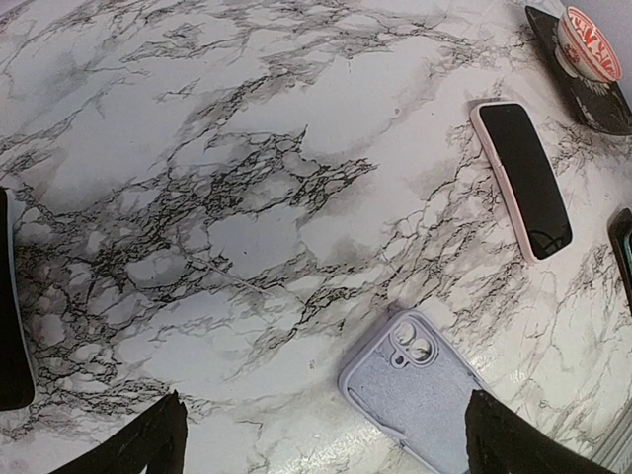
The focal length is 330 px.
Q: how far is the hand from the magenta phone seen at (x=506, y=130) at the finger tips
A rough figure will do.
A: Measured from the fingertips, the magenta phone seen at (x=506, y=130) is 11 inches away.
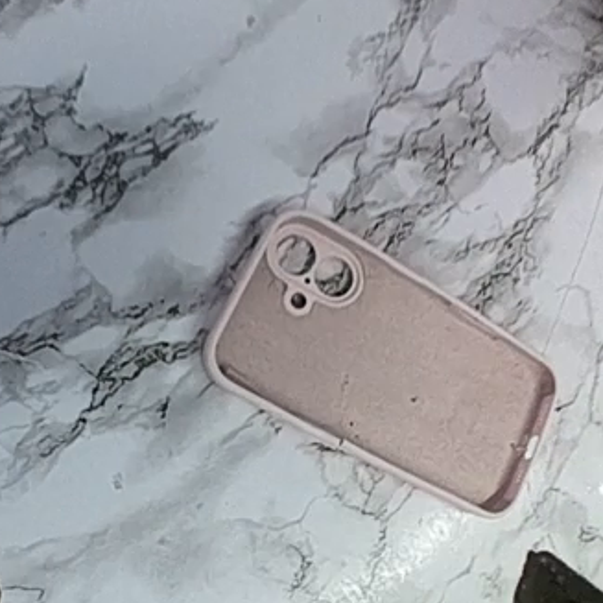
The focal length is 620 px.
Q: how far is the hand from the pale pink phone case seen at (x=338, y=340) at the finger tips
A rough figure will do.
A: Measured from the fingertips, the pale pink phone case seen at (x=338, y=340) is 6 inches away.
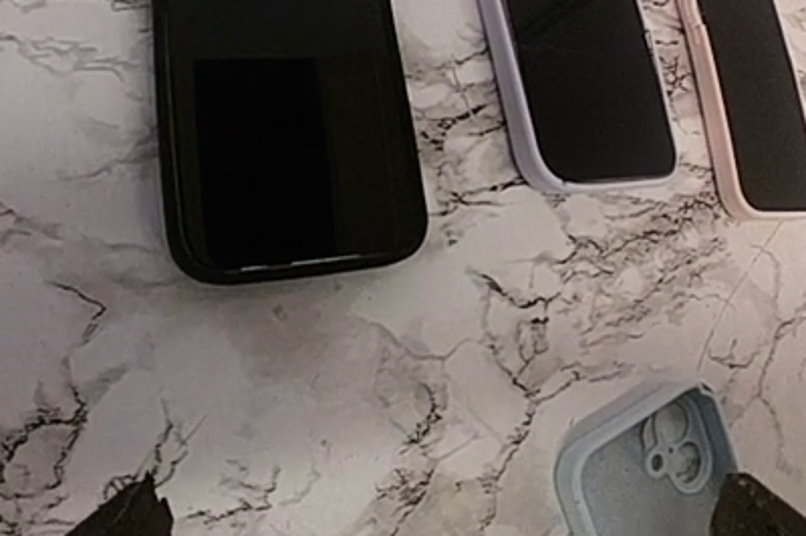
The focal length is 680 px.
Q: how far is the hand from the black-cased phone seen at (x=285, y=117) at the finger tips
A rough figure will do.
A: Measured from the fingertips, the black-cased phone seen at (x=285, y=117) is 5 inches away.
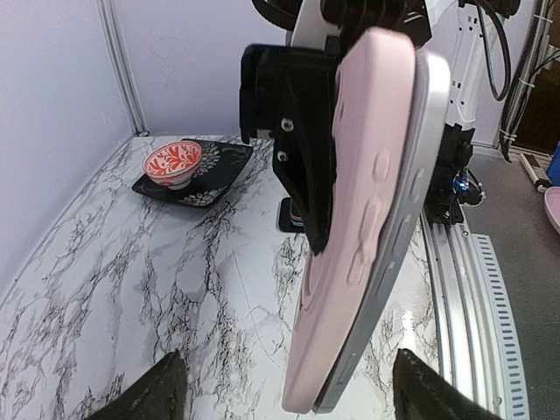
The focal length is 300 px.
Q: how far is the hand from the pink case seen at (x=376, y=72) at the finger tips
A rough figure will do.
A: Measured from the fingertips, the pink case seen at (x=376, y=72) is 4 inches away.
